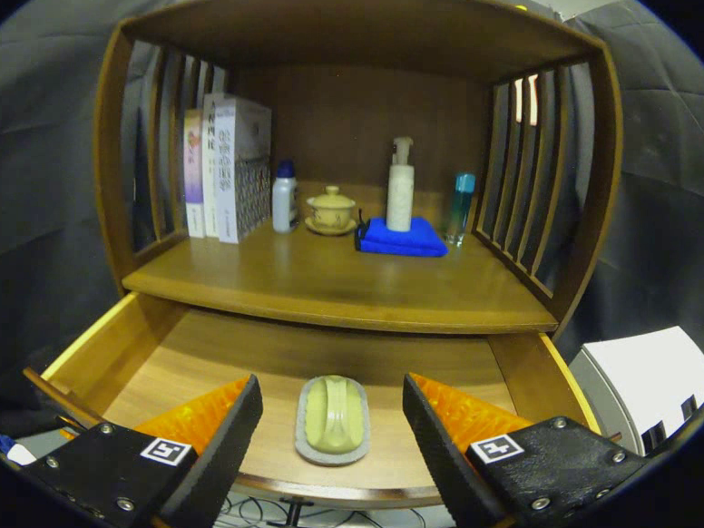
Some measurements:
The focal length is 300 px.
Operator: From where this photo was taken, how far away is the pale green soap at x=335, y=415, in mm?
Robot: approximately 241 millimetres
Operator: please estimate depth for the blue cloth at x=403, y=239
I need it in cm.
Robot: approximately 44.5 centimetres
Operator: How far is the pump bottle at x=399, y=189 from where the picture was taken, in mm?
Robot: approximately 481 millimetres
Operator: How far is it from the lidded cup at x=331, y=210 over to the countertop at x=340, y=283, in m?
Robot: approximately 0.169 metres
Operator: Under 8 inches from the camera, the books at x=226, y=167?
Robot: no
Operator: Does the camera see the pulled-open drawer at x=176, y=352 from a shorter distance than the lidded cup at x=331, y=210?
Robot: yes
